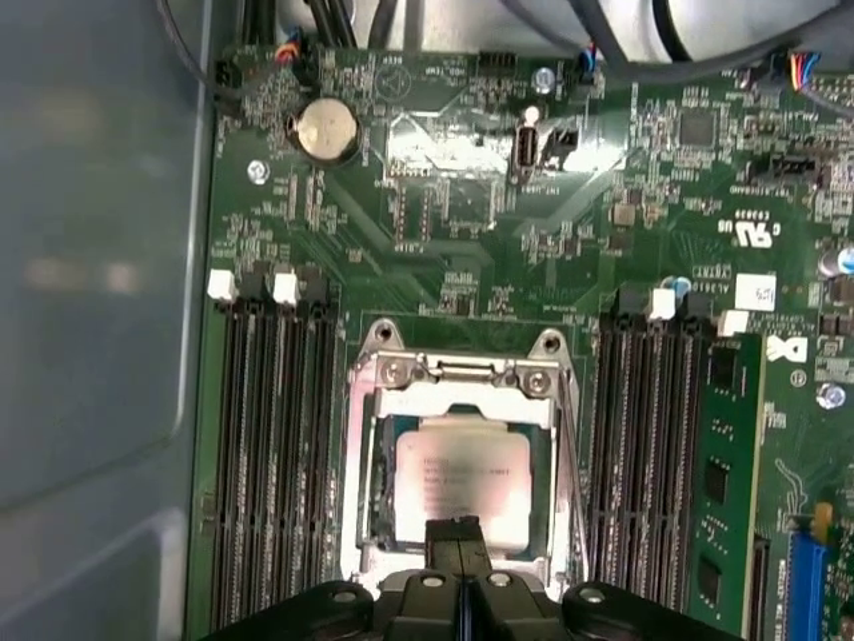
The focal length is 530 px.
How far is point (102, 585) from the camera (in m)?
0.141
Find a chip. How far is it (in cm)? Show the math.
Position in the image: (695, 123)
Edges: (679, 128), (714, 128)
Size in the image = 714 - 679 = 35 px
Real size ≈ 1.1 cm
Depth = focal length · real size / size in the image = 530 · 1.1 / 35 = 16.7 cm
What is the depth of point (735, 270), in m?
0.174
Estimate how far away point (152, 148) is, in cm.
15.0
